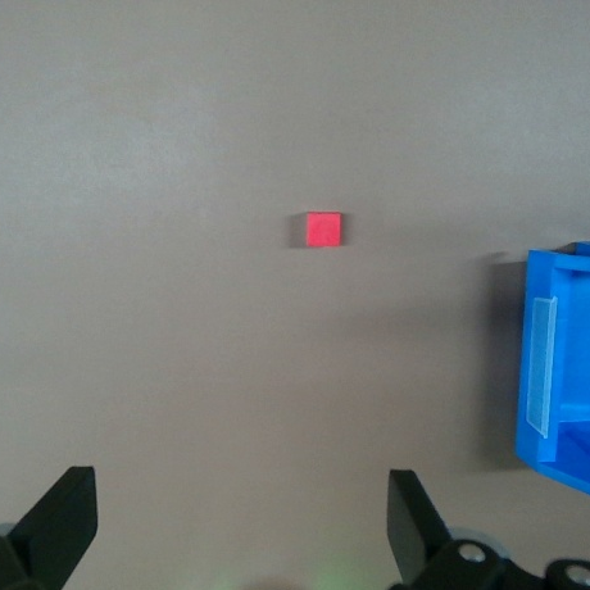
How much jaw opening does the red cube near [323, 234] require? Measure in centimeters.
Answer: 3.6 cm
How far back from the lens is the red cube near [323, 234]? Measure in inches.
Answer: 21.5 in
